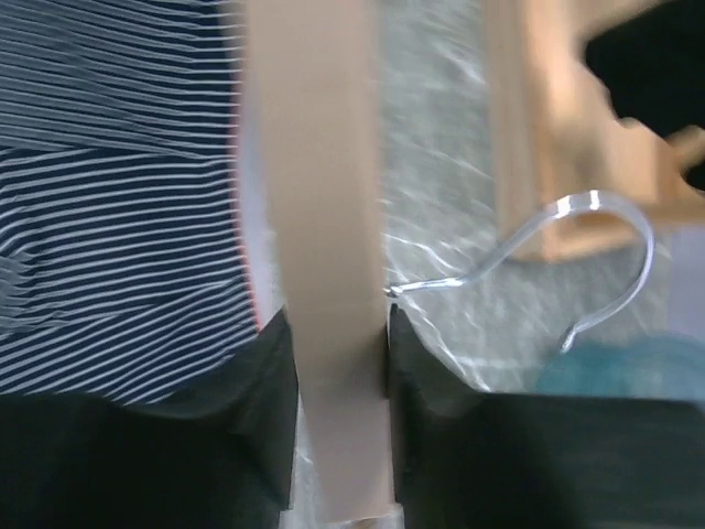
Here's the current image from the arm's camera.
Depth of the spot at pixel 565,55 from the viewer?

39.1 centimetres.

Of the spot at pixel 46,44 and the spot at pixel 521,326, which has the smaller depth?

The spot at pixel 46,44.

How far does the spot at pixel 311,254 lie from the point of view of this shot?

11.9 centimetres.

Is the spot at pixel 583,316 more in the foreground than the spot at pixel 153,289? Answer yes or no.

No.

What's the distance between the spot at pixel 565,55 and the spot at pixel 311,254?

38.5 centimetres.

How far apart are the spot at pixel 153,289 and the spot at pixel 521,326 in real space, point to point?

32.0 centimetres.

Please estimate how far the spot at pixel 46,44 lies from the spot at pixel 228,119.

10.2 centimetres.

